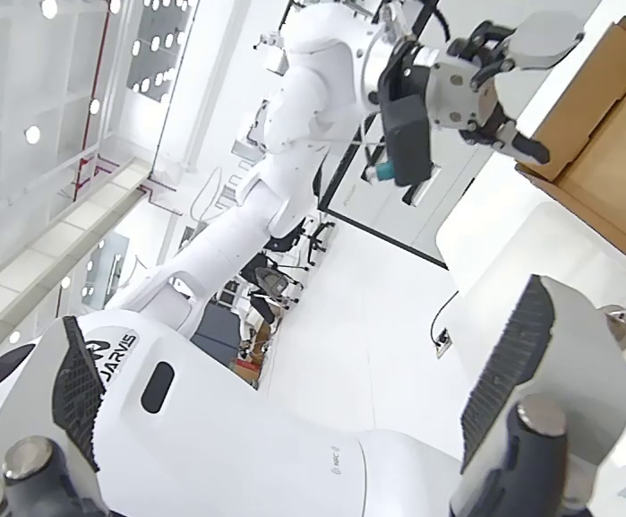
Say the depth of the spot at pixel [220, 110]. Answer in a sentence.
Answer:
The spot at pixel [220, 110] appears at a camera distance of 669.8 centimetres.
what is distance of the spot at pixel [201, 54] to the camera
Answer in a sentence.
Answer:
From where the picture was taken, the spot at pixel [201, 54] is about 651.9 centimetres away.
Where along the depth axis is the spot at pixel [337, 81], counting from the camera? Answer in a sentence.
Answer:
The z-distance from the camera to the spot at pixel [337, 81] is 45.4 centimetres.
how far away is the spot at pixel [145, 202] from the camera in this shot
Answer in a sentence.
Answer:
Relative to the camera, the spot at pixel [145, 202] sits at a depth of 684.3 centimetres.
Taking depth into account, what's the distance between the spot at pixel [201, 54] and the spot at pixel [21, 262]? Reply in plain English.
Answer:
Straight-line distance, the spot at pixel [201, 54] to the spot at pixel [21, 262]: 392.8 centimetres.
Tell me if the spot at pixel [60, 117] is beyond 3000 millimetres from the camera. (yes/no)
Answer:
yes
